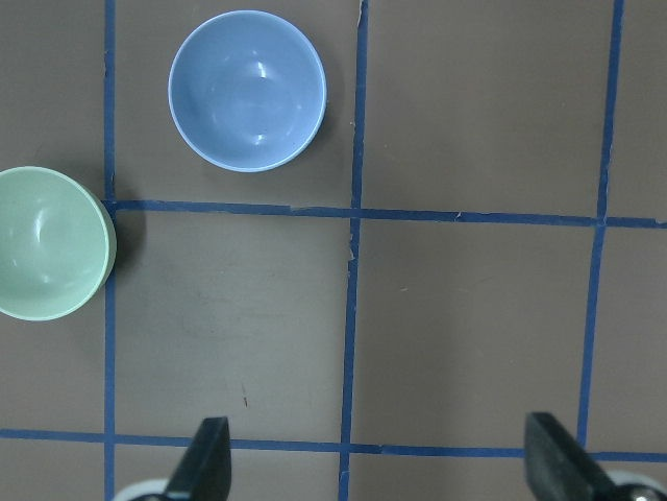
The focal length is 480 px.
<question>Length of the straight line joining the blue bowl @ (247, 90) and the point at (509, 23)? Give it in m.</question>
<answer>0.257 metres</answer>
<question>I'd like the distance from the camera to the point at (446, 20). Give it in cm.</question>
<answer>46.1 centimetres</answer>
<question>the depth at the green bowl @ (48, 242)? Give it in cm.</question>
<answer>47.1 centimetres</answer>
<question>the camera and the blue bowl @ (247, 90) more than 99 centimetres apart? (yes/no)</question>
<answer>No</answer>
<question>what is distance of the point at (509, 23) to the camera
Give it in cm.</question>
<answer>46.1 centimetres</answer>
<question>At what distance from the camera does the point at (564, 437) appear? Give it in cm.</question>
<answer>12.6 centimetres</answer>
